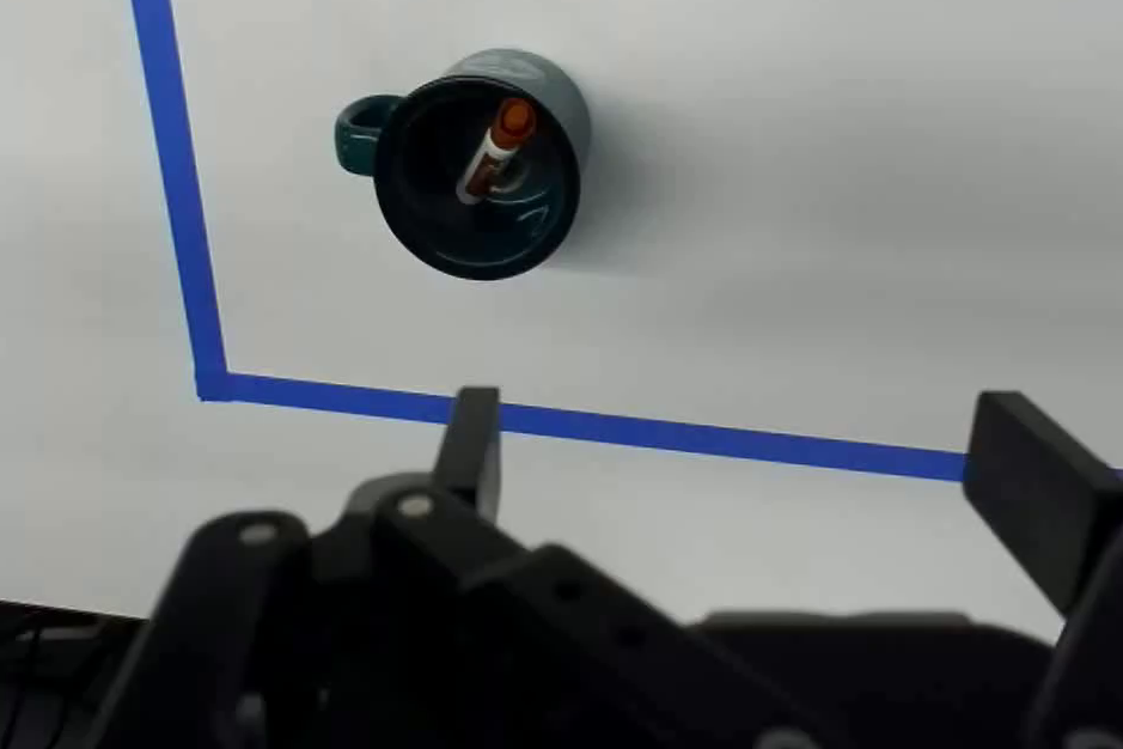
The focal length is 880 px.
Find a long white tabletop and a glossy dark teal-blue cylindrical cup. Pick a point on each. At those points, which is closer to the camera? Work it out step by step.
Long white tabletop: pixel (813, 330), depth ~ 54.4 cm
Glossy dark teal-blue cylindrical cup: pixel (428, 215), depth ~ 45.3 cm
Comparison: 45.3 < 54.4
Answer: glossy dark teal-blue cylindrical cup
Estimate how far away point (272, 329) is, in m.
0.596
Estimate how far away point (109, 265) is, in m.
0.588
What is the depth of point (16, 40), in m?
0.519
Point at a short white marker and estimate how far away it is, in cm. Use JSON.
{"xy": [489, 162], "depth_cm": 42.6}
